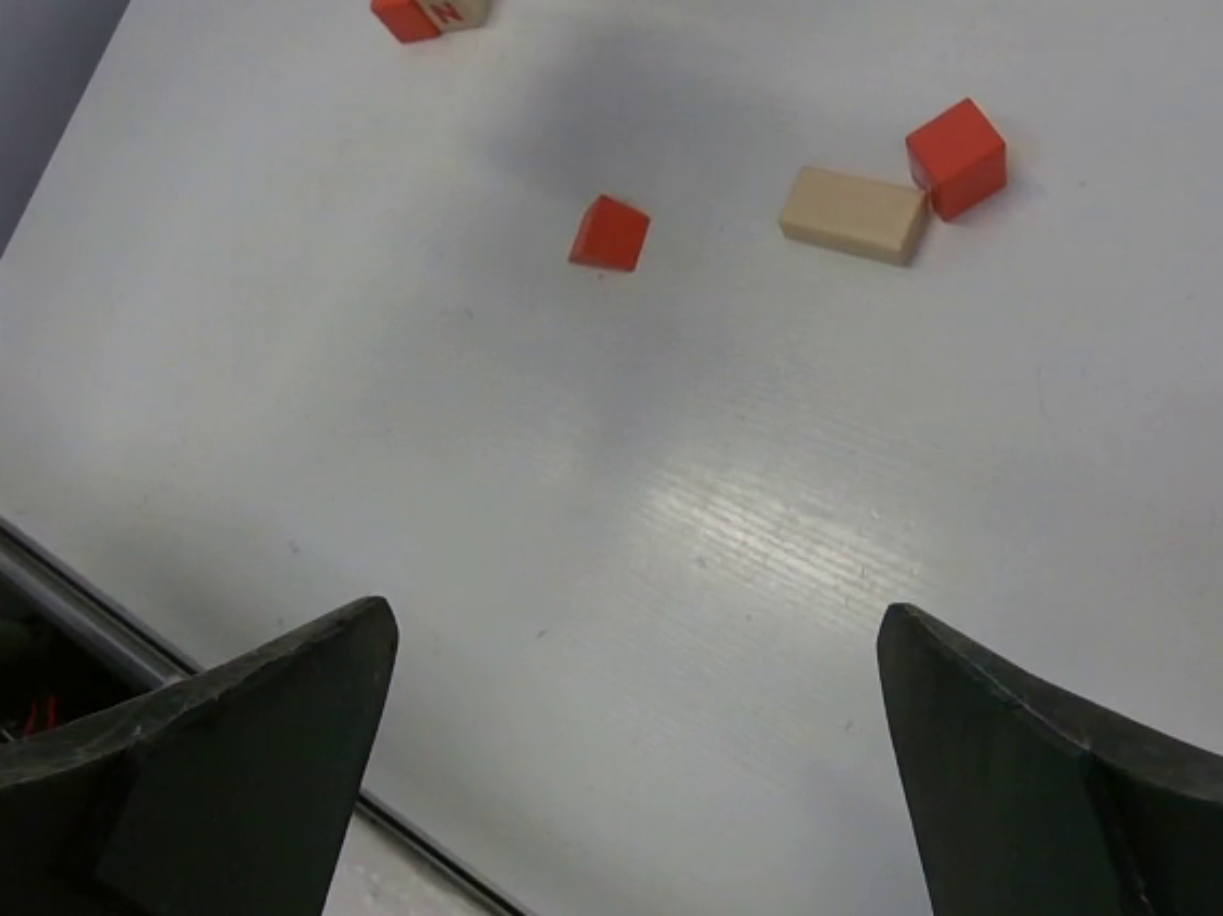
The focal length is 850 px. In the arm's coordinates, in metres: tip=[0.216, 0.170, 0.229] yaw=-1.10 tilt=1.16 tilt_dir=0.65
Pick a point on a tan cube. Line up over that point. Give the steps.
Tan cube: at (850, 214)
Where the gripper would land: (856, 686)
Error right in the image ≈ 0.011 m
Error up in the image ≈ 0.198 m
Image right, in the arm's axes = (cos(yaw), sin(yaw)) = (cos(-1.10), sin(-1.10)) = (0.454, -0.891)
Image up, in the arm's axes = (-sin(yaw), cos(yaw)) = (0.891, 0.454)
Move = error right * image right + error up * image up = 0.011 * (0.454, -0.891) + 0.198 * (0.891, 0.454) = (0.181, 0.080) m
New position = tip + move = (0.216, 0.170) + (0.181, 0.080) = (0.397, 0.250) m
Length of the move = sqrt(0.181^2 + 0.080^2) = 0.198 m
Lined up before the move (within 0.02 m)? 0.198 >= 0.02, so no
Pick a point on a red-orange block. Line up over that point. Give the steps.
Red-orange block: at (956, 150)
Where the gripper would land: (856, 686)
Error right in the image ≈ 0.057 m
Error up in the image ≈ 0.207 m
Image right, in the arm's axes = (cos(yaw), sin(yaw)) = (cos(-1.10), sin(-1.10)) = (0.454, -0.891)
Image up, in the arm's axes = (-sin(yaw), cos(yaw)) = (0.891, 0.454)
Move = error right * image right + error up * image up = 0.057 * (0.454, -0.891) + 0.207 * (0.891, 0.454) = (0.210, 0.043) m
New position = tip + move = (0.216, 0.170) + (0.210, 0.043) = (0.426, 0.213) m
Length of the move = sqrt(0.210^2 + 0.043^2) = 0.214 m
Lined up before the move (within 0.02 m)? 0.214 >= 0.02, so no
